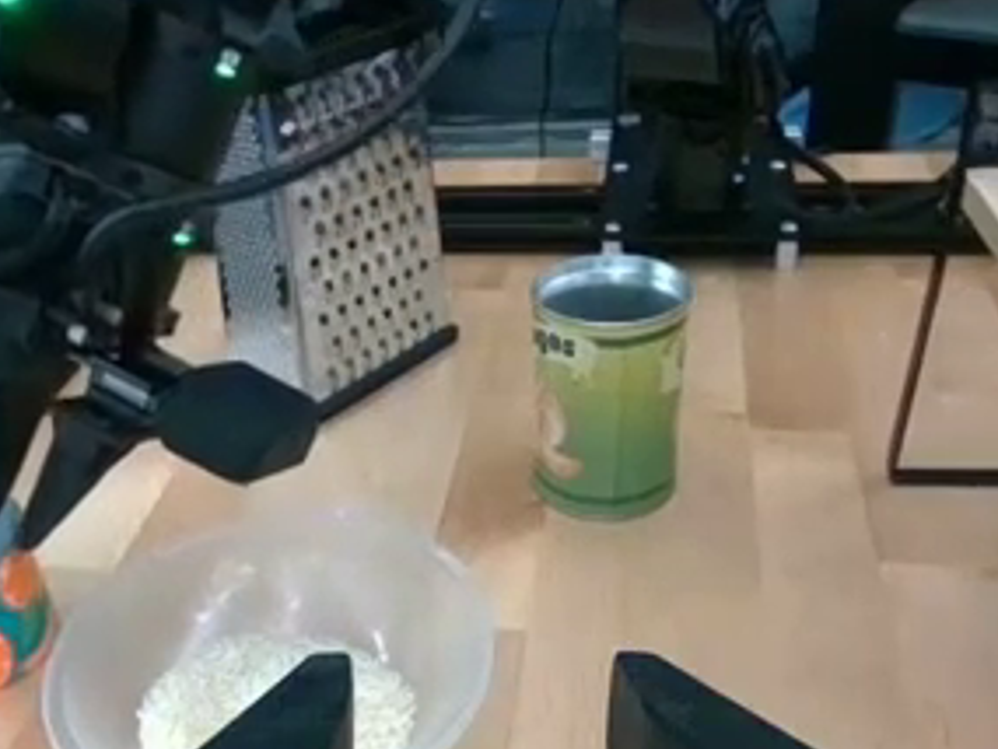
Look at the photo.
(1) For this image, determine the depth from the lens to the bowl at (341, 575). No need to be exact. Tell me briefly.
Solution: It's roughly 45 cm from the lens.
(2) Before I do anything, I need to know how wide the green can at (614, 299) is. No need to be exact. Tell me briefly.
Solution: 6 cm, roughly.
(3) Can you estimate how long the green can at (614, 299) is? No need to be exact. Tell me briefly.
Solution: Estimated 11 cm.
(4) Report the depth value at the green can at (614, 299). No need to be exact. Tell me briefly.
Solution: Somewhere near 49 cm.
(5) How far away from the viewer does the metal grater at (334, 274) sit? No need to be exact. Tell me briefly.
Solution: 58 cm, roughly.
